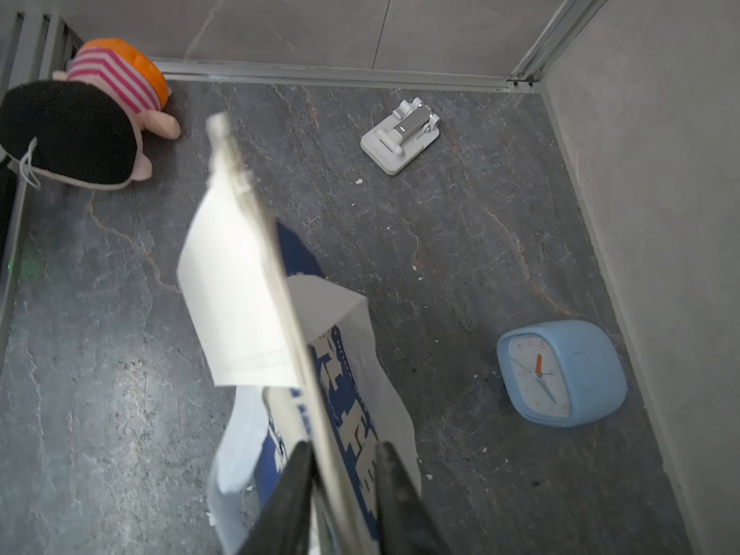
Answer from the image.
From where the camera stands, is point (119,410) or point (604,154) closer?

point (119,410)

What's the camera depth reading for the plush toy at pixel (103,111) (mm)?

285 millimetres

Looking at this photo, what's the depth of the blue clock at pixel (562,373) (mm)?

296 millimetres

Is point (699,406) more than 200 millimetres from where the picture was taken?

yep

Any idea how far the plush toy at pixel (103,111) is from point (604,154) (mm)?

624 millimetres

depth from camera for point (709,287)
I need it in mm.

372 millimetres

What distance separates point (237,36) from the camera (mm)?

443 millimetres

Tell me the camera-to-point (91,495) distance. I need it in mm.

258 millimetres

